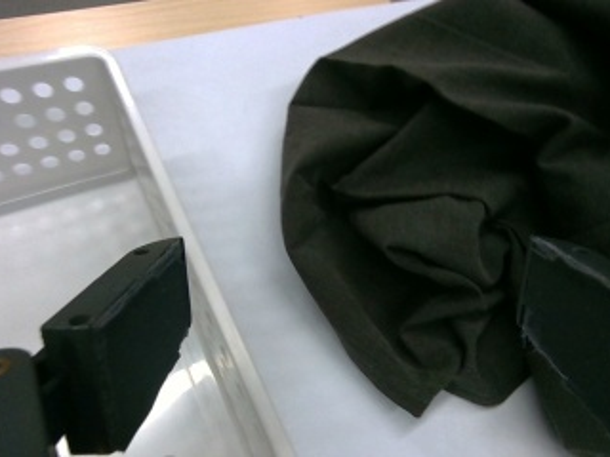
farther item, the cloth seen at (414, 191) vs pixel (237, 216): Pixel (237, 216)
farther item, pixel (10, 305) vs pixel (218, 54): Pixel (218, 54)
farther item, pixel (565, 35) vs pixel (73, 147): Pixel (73, 147)
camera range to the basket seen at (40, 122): 23.0 centimeters
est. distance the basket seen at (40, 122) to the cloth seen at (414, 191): 20.7 centimeters
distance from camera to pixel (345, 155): 24.1 centimeters
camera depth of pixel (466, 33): 23.9 centimeters
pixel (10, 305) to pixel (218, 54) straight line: 24.6 centimeters
